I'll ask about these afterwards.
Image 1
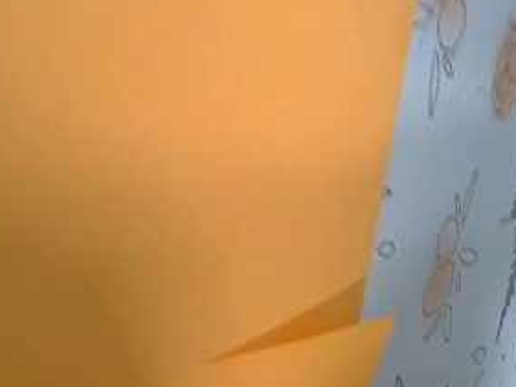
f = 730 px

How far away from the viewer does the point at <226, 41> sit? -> Looks like 3.1 in.
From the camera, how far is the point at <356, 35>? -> Somewhere near 3.9 in.
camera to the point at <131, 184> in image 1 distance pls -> Estimated at 2.8 in.
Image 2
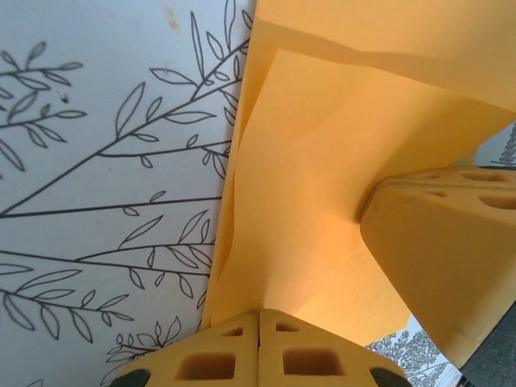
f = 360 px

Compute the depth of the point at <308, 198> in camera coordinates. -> Close to 3.3 in.
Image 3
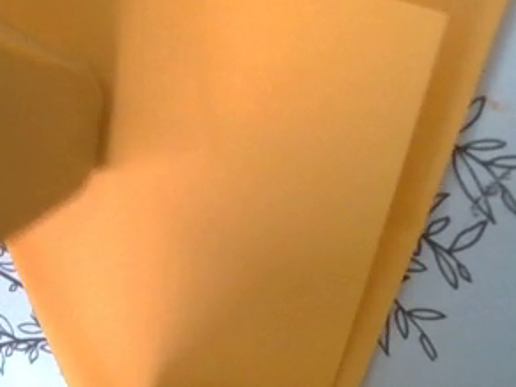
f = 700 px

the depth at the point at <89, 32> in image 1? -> I'd say 2.5 in.
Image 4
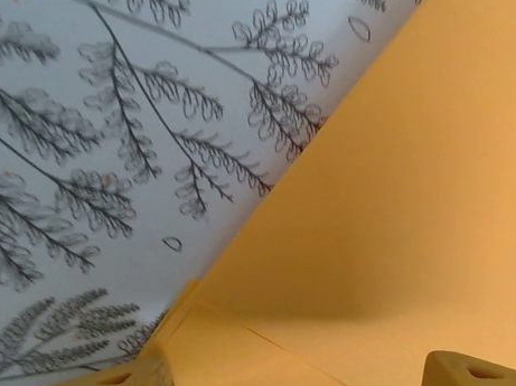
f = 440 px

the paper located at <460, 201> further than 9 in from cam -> nope
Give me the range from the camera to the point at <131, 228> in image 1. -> Roughly 2.8 in from the viewpoint.
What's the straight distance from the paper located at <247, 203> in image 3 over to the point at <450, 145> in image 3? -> Approximately 0.9 in.
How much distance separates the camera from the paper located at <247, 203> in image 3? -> 3.2 in or so.
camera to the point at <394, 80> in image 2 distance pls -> 3.2 in.
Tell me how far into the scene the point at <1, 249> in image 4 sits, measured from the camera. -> It's about 3.2 in away.
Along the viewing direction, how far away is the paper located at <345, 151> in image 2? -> Maybe 3.2 in.
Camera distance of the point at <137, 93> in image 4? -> Roughly 3.4 in.
